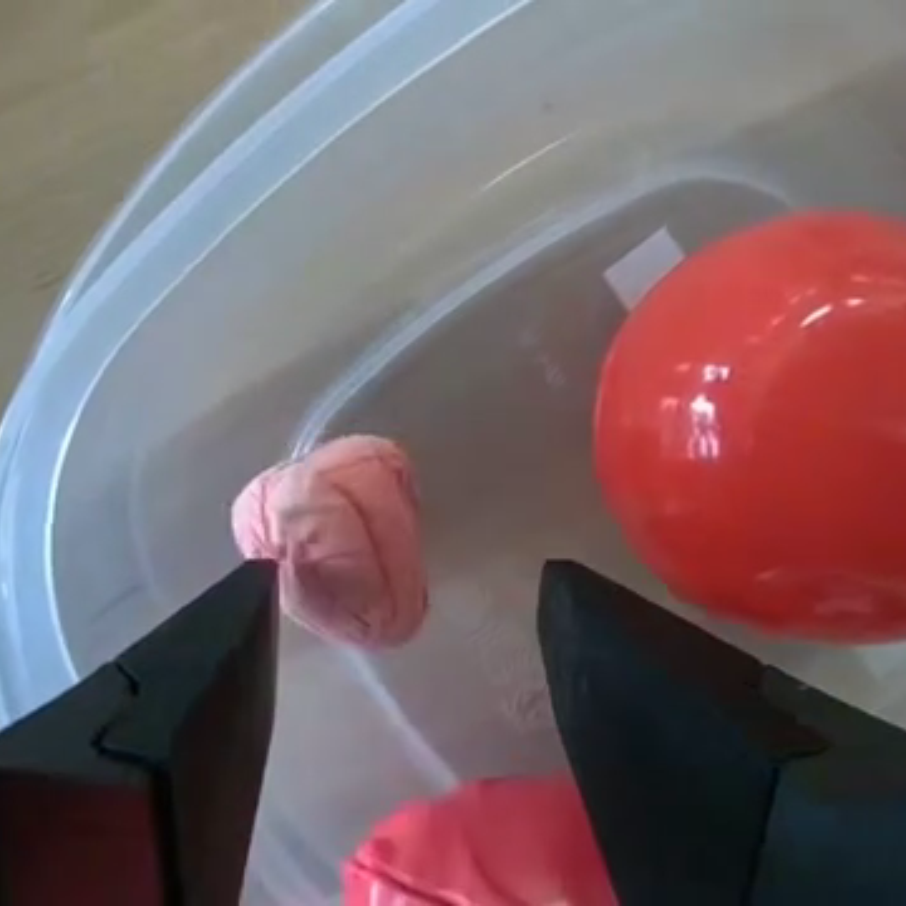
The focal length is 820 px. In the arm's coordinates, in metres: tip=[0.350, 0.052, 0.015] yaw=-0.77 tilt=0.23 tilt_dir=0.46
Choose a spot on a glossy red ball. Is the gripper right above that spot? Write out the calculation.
Glossy red ball: at (839, 421)
Going straight down, the gripper lands at: (422, 593)
Error right in the picture ≈ 0.045 m
Error up in the picture ≈ 0.025 m
Picture right, in the arm's axes = (cos(yaw), sin(yaw)) = (cos(-0.77), sin(-0.77)) = (0.718, -0.696)
Picture up, in the arm's axes = (-sin(yaw), cos(yaw)) = (0.696, 0.718)
Move = error right · picture right + error up · picture up = 0.045 · (0.718, -0.696) + 0.025 · (0.696, 0.718) = (0.050, -0.013) m
Target = tip + move = (0.350, 0.052) + (0.050, -0.013) = (0.400, 0.039) m
Length of the move = √(0.050² + (-0.013)²) = 0.052 m
Lined up (within 0.02 m)? 0.052 ≥ 0.02, so no
